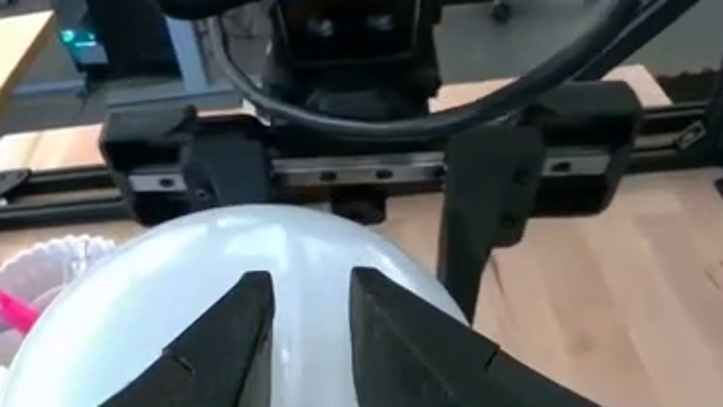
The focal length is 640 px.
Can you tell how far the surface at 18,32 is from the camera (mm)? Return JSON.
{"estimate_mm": 963}
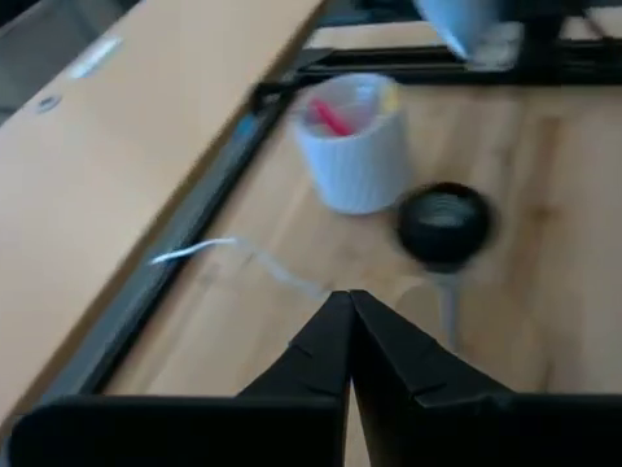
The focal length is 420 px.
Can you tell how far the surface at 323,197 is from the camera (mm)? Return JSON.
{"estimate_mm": 551}
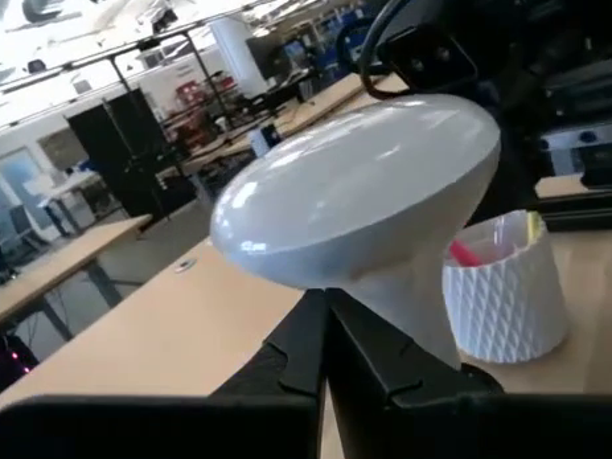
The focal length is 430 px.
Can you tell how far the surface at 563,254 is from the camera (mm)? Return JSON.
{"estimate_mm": 554}
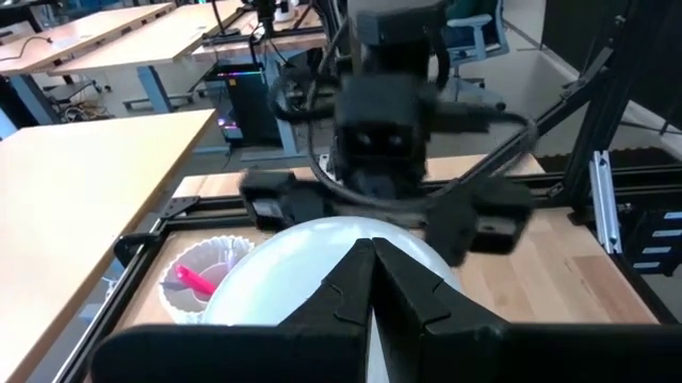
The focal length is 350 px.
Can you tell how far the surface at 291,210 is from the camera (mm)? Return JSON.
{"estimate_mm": 210}
